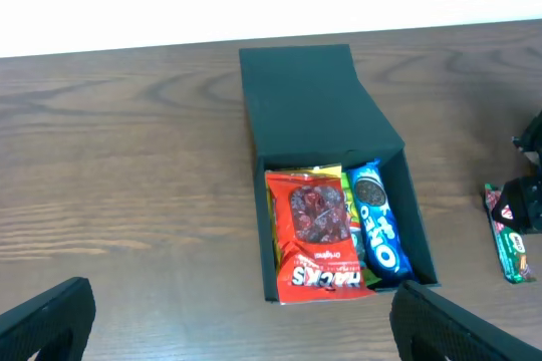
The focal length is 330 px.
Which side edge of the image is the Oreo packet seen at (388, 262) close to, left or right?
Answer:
right
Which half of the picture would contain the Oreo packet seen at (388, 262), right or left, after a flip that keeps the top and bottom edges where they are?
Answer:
left
